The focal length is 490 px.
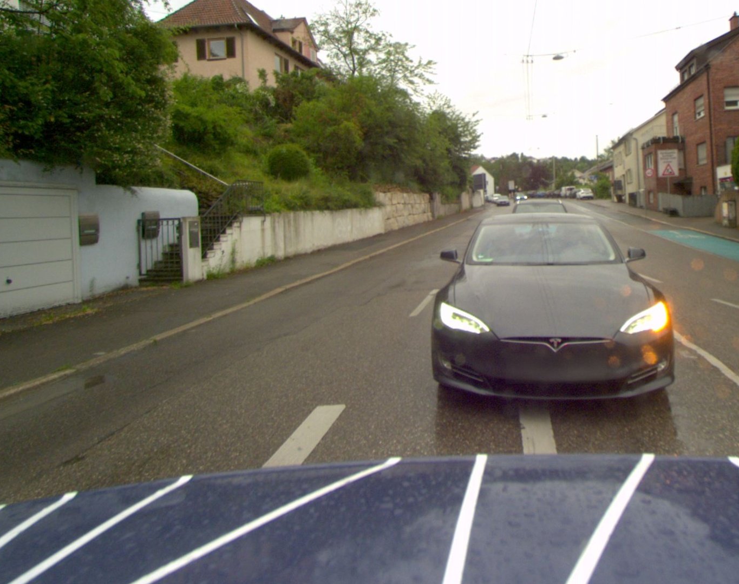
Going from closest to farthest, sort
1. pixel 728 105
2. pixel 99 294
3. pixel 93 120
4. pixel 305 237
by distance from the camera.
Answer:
pixel 93 120
pixel 99 294
pixel 305 237
pixel 728 105

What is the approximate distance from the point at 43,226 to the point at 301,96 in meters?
18.0

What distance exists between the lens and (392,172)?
2947 cm

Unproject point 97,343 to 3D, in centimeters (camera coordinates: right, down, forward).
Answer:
(-357, 59, 812)

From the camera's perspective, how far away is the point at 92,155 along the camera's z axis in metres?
9.83

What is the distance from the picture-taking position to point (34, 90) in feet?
29.5

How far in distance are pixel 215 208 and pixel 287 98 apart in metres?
13.1

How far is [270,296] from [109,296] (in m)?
3.32

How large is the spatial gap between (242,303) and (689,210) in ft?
82.3

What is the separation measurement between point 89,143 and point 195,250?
330 cm

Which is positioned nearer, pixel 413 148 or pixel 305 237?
pixel 305 237

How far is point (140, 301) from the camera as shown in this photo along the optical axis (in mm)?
11206

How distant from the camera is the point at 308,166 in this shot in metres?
19.1

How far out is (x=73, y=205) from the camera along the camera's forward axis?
10670mm

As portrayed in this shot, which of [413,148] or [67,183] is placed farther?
[413,148]

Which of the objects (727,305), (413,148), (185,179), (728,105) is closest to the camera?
(727,305)

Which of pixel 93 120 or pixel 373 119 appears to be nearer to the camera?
pixel 93 120

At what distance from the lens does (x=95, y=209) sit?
1119cm

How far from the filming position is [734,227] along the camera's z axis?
1752 cm

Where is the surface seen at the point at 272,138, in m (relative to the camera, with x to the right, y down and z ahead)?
(-4.11, -7.03, 22.98)

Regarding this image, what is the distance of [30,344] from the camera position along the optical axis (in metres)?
8.27

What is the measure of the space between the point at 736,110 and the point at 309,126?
23.0 metres

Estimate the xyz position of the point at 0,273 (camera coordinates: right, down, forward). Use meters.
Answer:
(-5.65, -0.45, 9.53)
